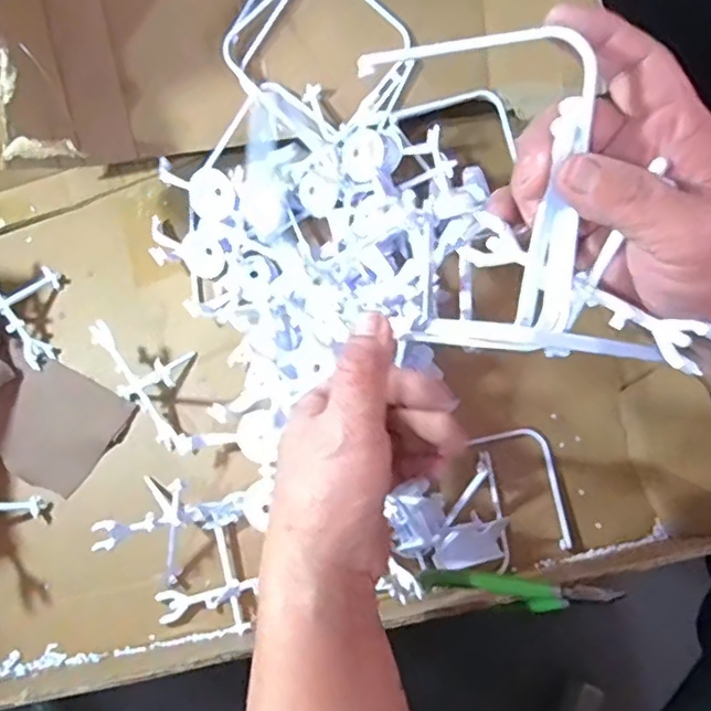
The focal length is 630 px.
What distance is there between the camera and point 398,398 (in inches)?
12.64

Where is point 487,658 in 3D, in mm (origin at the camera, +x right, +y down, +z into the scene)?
(176, 405, 840)

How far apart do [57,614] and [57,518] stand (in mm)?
73

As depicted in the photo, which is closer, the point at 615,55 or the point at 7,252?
the point at 615,55

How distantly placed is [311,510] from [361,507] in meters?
0.021

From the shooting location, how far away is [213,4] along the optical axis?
1.766 feet

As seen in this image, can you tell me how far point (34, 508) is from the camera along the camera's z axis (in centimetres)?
50.5

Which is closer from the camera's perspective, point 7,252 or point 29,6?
point 29,6

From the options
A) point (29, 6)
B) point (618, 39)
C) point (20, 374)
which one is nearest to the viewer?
point (618, 39)

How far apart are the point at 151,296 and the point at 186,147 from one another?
0.133 metres

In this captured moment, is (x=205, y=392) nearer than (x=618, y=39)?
No

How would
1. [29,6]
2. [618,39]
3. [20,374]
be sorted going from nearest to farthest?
[618,39]
[29,6]
[20,374]

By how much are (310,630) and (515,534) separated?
0.981 ft

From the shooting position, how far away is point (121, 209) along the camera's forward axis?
58.5 centimetres

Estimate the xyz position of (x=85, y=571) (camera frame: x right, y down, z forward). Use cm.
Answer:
(-21.4, 17.1, 50.6)

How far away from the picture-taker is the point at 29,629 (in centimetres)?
49.1

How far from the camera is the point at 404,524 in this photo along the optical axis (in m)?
0.487

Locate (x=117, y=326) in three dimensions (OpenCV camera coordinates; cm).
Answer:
(-20.9, -2.5, 56.1)

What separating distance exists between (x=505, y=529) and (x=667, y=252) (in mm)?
323

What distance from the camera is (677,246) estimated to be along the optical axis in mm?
241

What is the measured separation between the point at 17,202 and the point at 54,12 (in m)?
0.169

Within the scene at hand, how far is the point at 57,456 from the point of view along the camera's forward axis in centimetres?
52.8

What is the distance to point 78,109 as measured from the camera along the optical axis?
51.7cm
